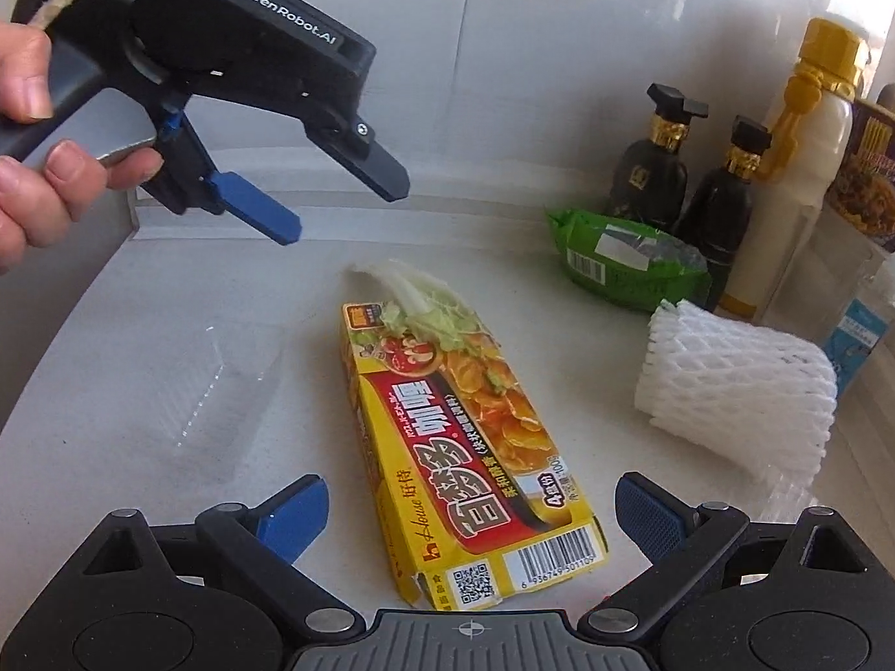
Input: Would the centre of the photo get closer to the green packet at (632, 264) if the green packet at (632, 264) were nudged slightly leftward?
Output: yes
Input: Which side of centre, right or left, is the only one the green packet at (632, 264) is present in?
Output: right
